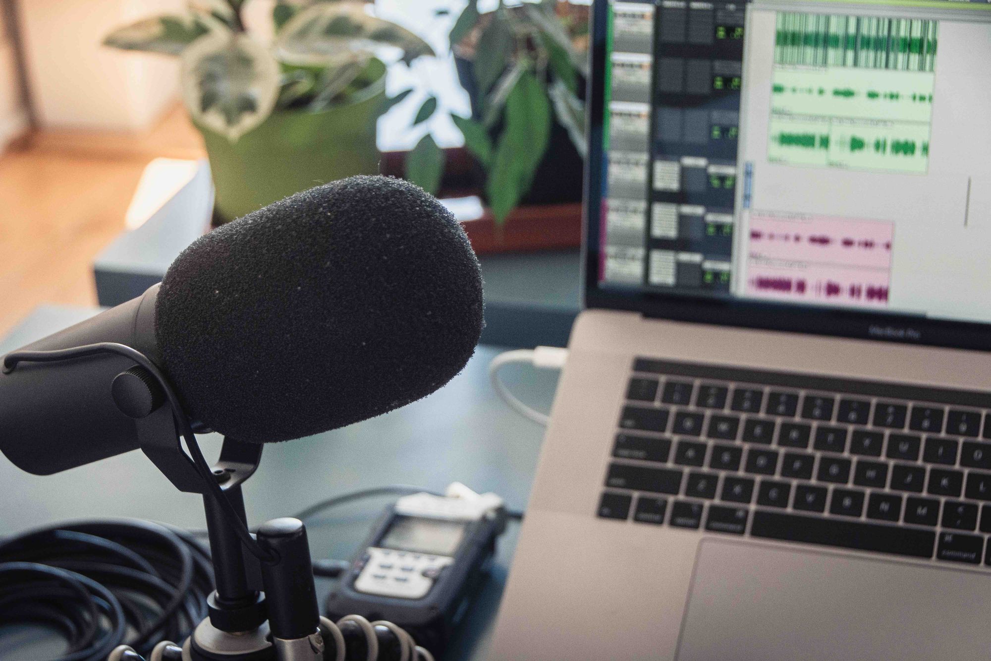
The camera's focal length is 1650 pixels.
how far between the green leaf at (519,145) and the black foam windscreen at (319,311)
489 mm
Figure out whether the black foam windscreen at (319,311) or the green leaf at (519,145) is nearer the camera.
The black foam windscreen
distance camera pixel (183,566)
830 mm
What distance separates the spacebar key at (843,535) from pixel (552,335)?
354 mm
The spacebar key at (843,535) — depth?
772 mm
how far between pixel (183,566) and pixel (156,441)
230 mm
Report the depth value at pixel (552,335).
1090 mm
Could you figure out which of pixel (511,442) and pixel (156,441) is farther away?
Pixel (511,442)
